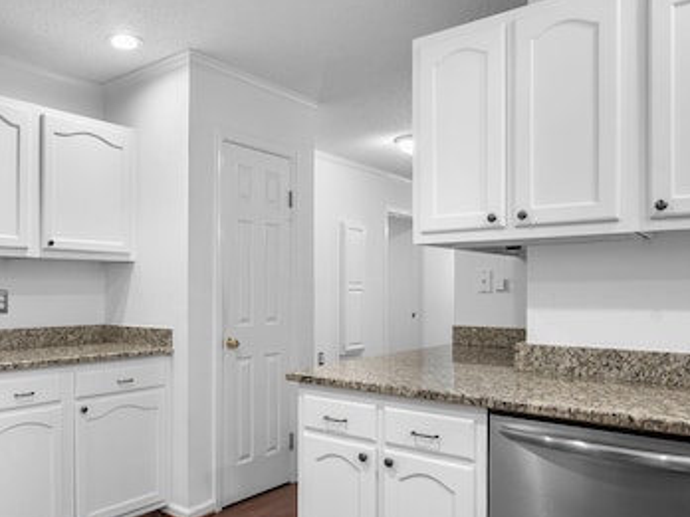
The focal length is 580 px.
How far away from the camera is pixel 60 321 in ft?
10.1

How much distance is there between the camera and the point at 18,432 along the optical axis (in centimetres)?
229

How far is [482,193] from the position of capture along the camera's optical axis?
7.19ft

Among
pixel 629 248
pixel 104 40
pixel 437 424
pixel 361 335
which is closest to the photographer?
pixel 437 424

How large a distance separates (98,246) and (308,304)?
138 centimetres

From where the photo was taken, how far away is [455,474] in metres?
1.80

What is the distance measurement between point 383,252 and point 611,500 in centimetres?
440

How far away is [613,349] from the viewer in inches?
86.1

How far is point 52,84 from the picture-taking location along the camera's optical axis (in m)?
3.19

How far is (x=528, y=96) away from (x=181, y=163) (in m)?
1.73

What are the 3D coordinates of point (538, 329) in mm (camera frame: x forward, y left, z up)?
(2324, -693, -276)

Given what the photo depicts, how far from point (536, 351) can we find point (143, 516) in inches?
83.7

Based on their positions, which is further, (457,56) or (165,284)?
(165,284)

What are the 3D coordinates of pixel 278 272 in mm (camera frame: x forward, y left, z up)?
(3568, 426, -91)

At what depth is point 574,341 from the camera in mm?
2265

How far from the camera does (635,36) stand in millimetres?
1993

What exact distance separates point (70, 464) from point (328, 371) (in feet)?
4.53

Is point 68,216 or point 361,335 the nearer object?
point 68,216

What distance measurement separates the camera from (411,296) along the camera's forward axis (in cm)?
660

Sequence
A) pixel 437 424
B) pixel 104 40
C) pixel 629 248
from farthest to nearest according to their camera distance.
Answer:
1. pixel 104 40
2. pixel 629 248
3. pixel 437 424

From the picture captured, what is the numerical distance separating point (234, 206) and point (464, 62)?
1.53 meters

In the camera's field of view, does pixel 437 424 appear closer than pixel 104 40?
Yes

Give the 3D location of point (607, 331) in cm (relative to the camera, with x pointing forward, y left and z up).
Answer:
(221, -88, -27)
